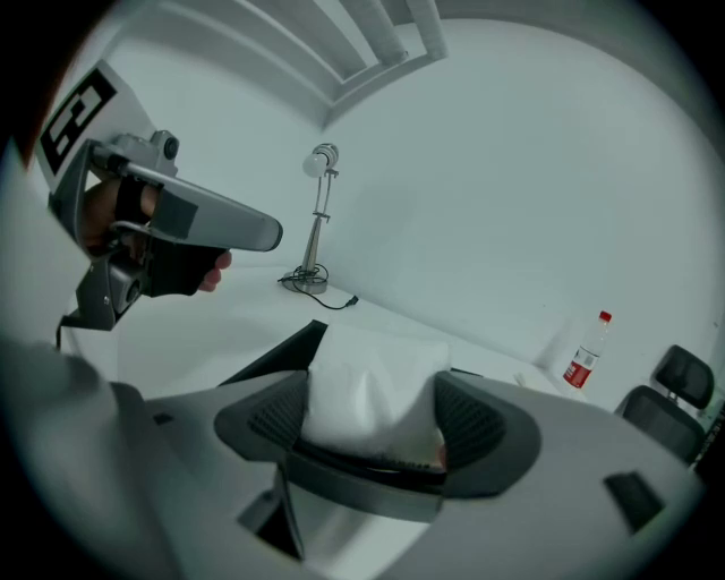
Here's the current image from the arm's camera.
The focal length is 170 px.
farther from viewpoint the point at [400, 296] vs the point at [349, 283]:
the point at [349, 283]
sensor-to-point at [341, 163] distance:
61.5 cm
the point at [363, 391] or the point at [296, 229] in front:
the point at [363, 391]
